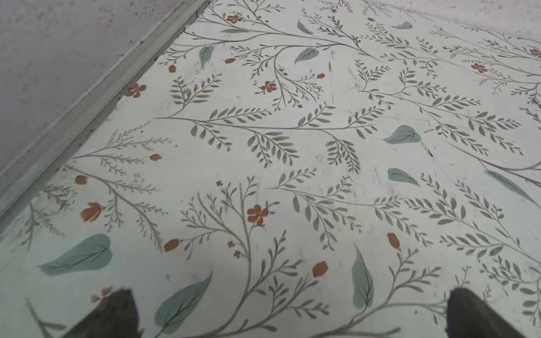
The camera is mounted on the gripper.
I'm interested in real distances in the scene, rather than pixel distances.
line length the spot at [363, 167] to the spot at [280, 78]	10.8 centimeters
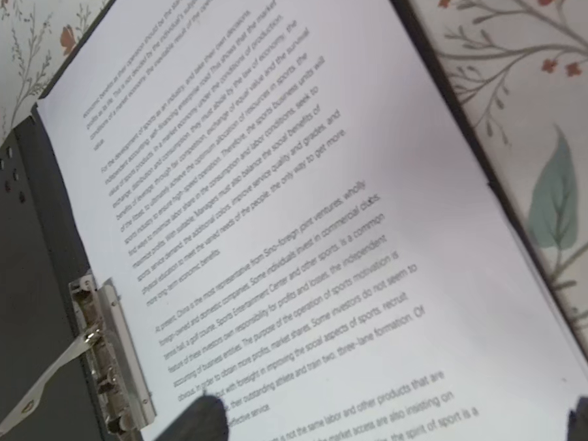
line length the spot at [299, 316] to the spot at [0, 53]	29.1 centimeters
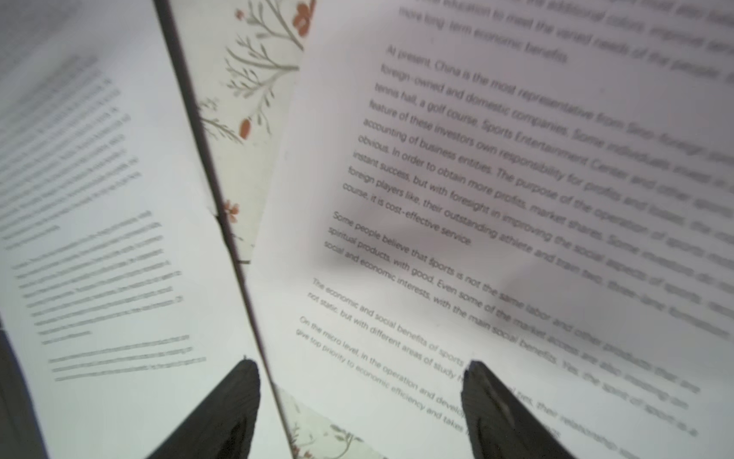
line length the spot at [411, 283] to the spot at [320, 310]	4.3 centimeters
